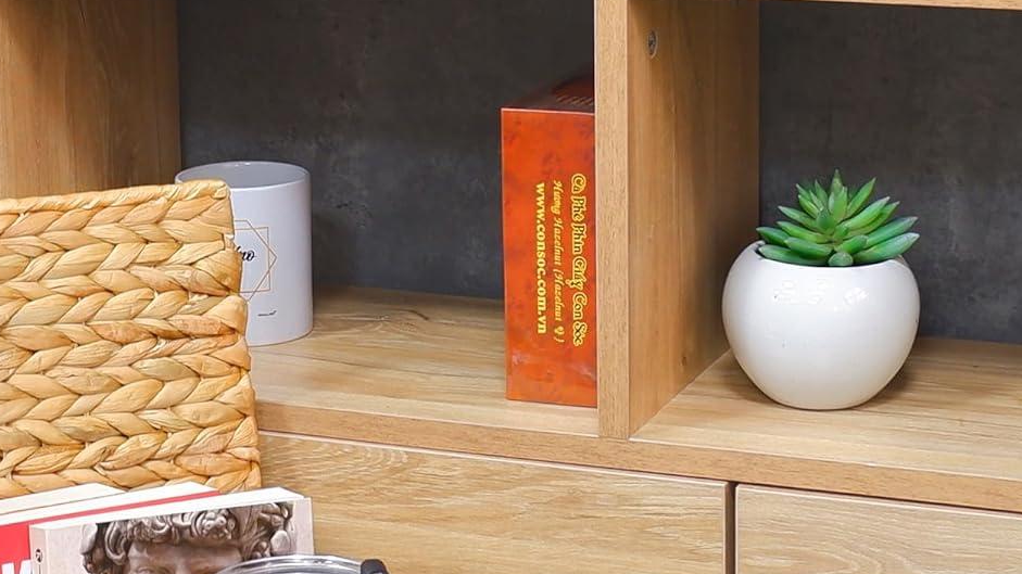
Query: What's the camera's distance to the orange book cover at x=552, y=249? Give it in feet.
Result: 6.4 feet
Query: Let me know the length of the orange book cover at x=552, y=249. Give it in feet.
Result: 0.6 feet
